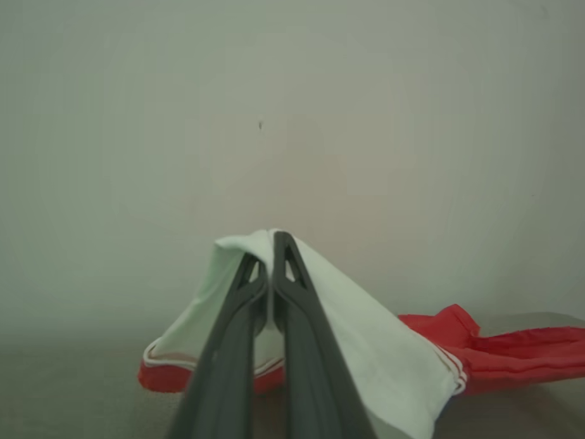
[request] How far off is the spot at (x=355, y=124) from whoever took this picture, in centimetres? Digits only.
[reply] 46.5
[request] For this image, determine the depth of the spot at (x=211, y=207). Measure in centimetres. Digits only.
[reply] 42.1
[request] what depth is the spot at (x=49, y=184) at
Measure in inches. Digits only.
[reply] 13.5
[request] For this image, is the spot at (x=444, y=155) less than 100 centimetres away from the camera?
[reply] Yes
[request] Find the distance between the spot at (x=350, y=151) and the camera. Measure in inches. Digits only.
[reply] 18.7
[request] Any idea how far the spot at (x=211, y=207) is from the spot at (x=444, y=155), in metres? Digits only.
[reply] 0.396
